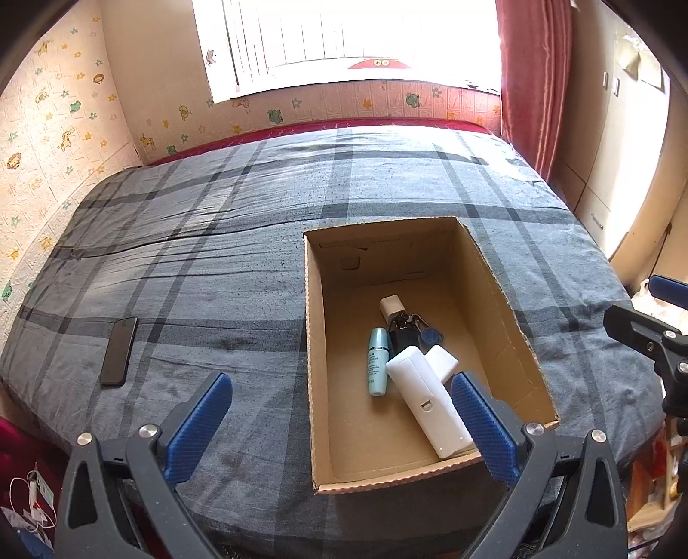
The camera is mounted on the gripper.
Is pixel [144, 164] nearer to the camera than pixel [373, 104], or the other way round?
Pixel [373, 104]
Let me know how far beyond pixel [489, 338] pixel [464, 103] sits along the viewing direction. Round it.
Approx. 68 centimetres
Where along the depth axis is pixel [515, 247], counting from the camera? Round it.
Approx. 44 centimetres
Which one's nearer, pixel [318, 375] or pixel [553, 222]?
Pixel [318, 375]
